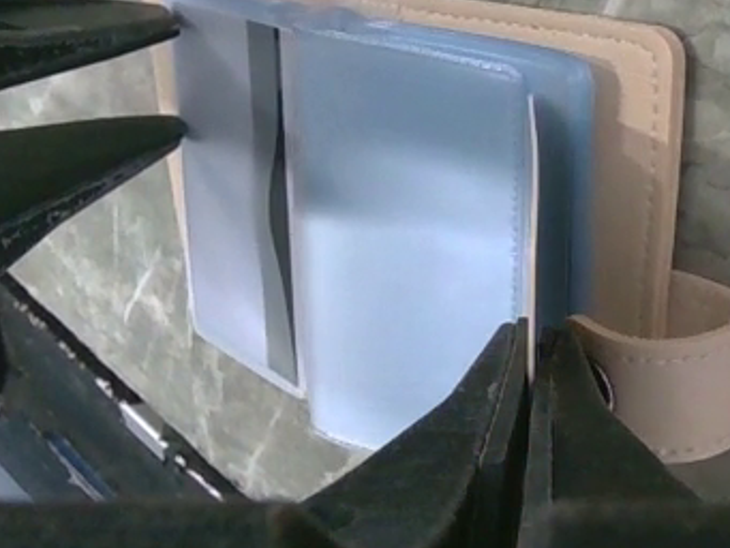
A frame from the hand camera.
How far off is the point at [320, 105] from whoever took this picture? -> Around 19 cm
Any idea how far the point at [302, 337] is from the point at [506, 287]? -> Around 7 cm
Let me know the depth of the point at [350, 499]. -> Around 8 cm
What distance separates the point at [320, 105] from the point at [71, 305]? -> Around 21 cm
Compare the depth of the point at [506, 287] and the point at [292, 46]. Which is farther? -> The point at [292, 46]
